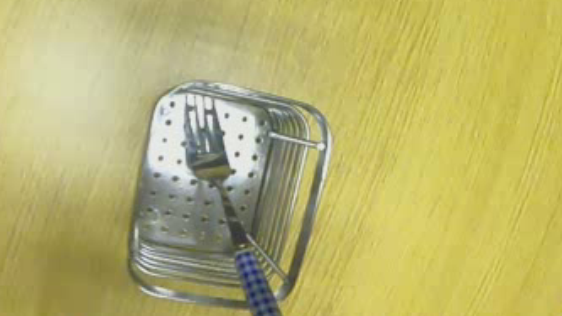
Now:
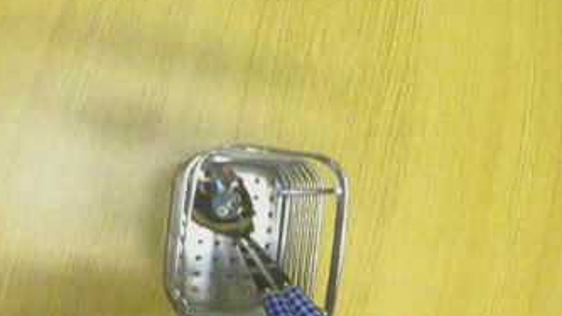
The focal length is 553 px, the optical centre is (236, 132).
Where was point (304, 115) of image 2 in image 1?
[307, 50]
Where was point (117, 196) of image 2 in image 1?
[92, 123]
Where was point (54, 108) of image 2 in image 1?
[36, 26]
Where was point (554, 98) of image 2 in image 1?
out of view
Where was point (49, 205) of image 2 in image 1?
[20, 128]
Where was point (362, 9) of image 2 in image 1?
out of view
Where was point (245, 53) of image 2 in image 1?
out of view
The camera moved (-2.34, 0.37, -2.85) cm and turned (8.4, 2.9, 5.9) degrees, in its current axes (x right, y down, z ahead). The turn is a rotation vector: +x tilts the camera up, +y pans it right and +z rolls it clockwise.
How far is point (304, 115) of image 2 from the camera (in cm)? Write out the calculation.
In image 1: (307, 50)
Lens distortion: too large to triangulate
Estimated depth ≈ 36.1 cm
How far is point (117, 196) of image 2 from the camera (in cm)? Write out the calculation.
In image 1: (92, 123)
Lens distortion: too large to triangulate
Estimated depth ≈ 32.8 cm
